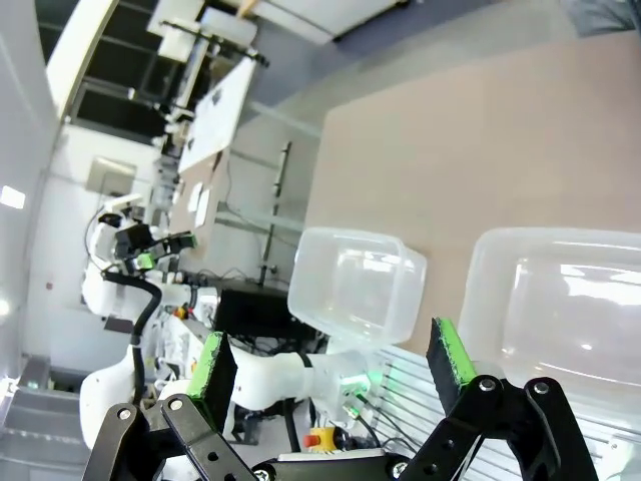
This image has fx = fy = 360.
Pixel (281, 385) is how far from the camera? 76 centimeters
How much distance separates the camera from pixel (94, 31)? 450 centimeters
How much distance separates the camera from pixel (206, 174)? 196 centimeters
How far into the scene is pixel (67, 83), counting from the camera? 443 centimeters
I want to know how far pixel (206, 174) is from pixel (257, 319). 86 centimeters
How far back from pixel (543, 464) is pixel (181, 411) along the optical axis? 2 centimeters
